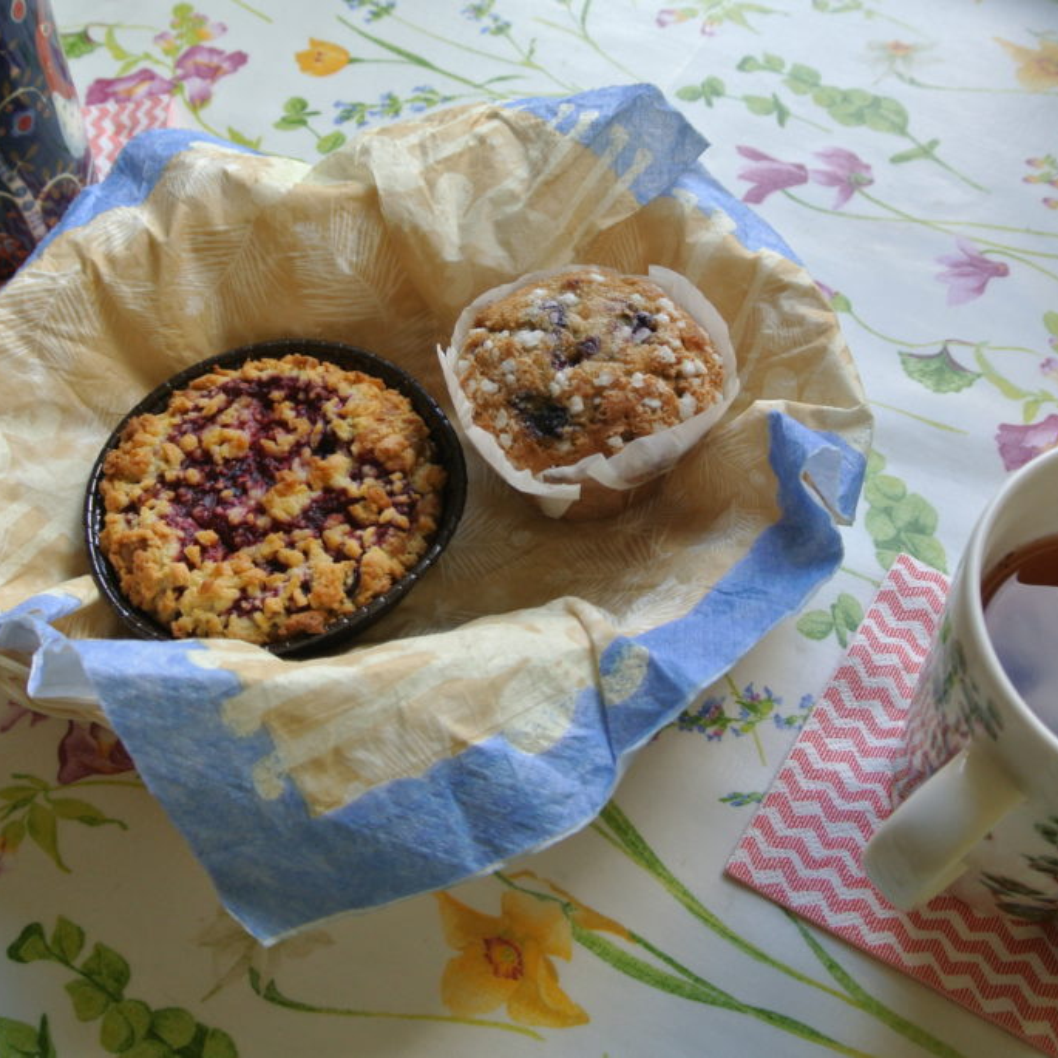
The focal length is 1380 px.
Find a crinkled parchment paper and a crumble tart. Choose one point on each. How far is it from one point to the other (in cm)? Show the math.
Crinkled parchment paper: pixel (513, 578), depth ≈ 41.1 cm
Crumble tart: pixel (269, 501), depth ≈ 39.8 cm
Gap in the image plane ≈ 7.4 cm
Depth gap = 41.1 − 39.8 = 1.3 cm
Total distance = √(gap in the image plane² + depth gap²) = √(7.4² + 1.3²) = 7.5 cm
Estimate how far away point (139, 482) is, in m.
0.402
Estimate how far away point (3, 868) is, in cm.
34.4
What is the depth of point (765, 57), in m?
0.510
